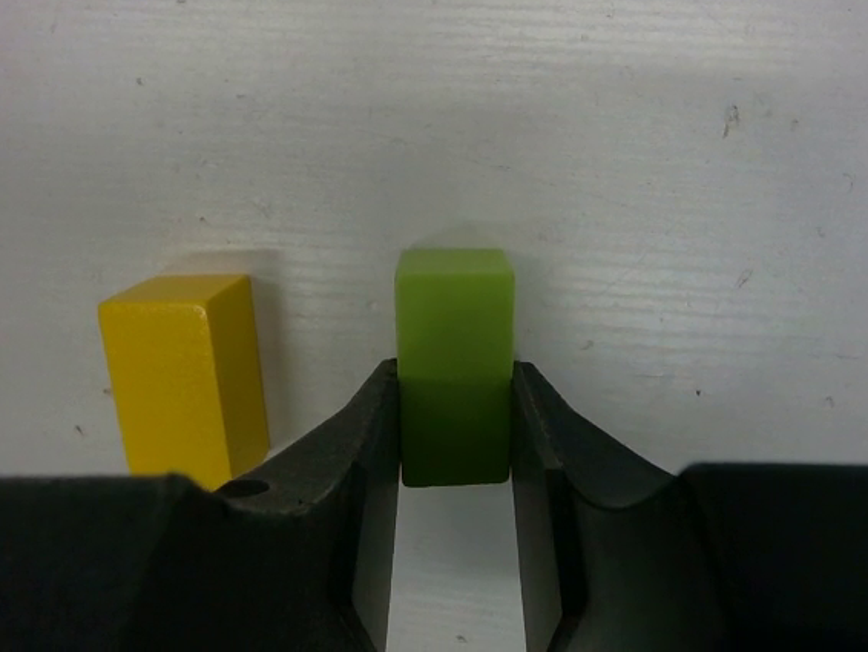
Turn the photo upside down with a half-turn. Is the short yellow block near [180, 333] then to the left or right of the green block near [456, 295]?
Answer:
right
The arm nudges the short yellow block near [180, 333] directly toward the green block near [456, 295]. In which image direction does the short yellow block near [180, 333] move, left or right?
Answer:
right
